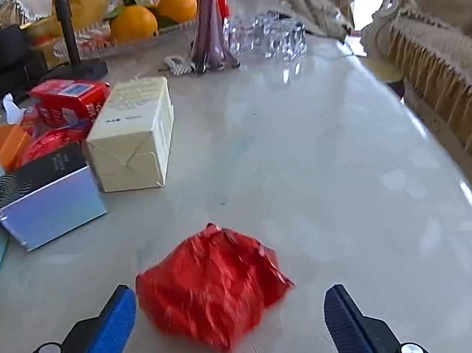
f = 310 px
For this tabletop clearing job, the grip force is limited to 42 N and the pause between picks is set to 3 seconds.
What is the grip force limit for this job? 42 N
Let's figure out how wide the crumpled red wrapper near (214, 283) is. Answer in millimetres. Probably around 54 millimetres.
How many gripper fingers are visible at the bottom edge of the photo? Two gripper fingers are visible.
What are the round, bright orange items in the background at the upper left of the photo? Oranges
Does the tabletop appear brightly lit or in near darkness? The tabletop appears brightly lit.
